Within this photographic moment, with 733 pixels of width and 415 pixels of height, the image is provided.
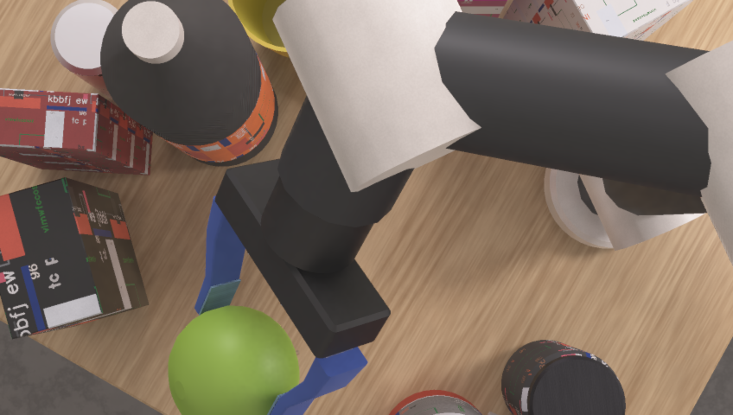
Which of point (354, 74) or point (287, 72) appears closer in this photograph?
point (354, 74)

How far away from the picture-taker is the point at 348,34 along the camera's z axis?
0.456 meters

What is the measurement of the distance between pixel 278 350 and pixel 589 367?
0.799ft

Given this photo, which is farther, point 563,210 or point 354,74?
point 563,210

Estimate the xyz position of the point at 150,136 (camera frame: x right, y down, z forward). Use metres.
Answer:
(-0.169, -0.056, 0.894)

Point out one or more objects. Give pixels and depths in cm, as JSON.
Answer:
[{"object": "box", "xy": [72, 133], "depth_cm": 71.1}]

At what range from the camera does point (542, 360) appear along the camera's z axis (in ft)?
2.551

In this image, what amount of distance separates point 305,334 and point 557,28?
19.1 cm

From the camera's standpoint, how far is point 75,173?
0.901 metres

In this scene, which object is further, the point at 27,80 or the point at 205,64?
the point at 27,80

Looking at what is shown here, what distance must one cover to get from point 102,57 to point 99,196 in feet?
0.598

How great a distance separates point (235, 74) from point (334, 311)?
0.187 meters

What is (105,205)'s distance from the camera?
32.92 inches

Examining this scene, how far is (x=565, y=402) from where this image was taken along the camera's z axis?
757 mm

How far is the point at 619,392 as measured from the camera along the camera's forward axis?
0.757 metres

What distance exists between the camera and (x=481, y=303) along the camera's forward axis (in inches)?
35.31

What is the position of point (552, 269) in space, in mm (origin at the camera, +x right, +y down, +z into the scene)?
(146, 49, 899)

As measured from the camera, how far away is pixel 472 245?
2.950 ft
